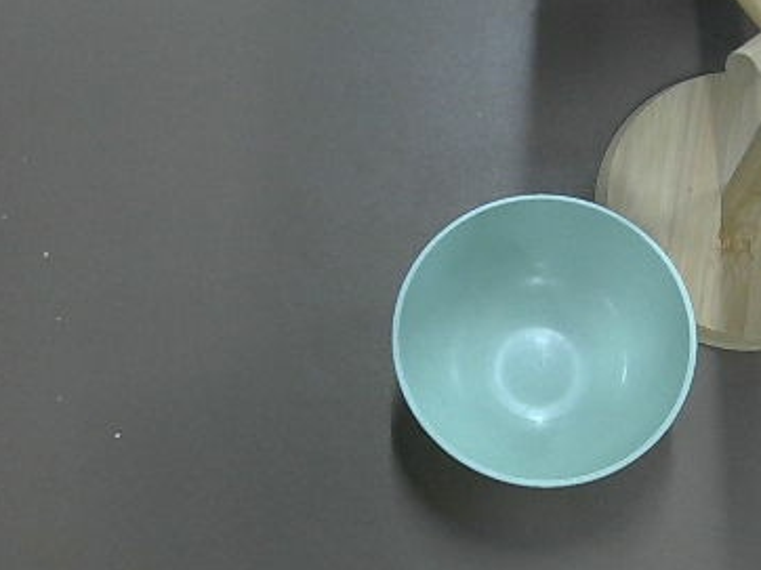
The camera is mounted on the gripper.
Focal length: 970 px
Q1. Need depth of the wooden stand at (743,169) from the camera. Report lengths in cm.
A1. 45 centimetres or so.

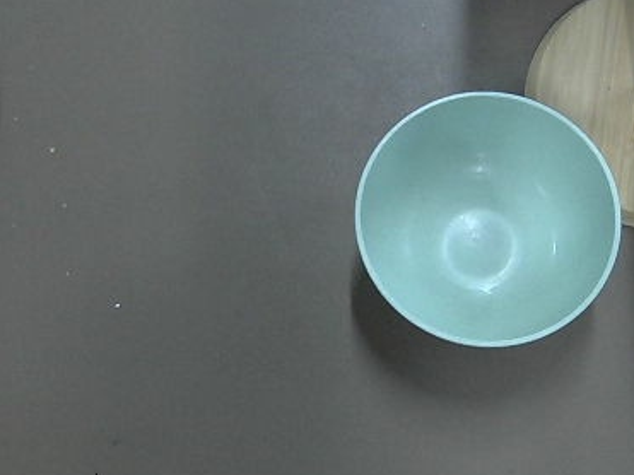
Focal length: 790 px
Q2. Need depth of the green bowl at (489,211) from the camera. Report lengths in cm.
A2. 45 centimetres or so.

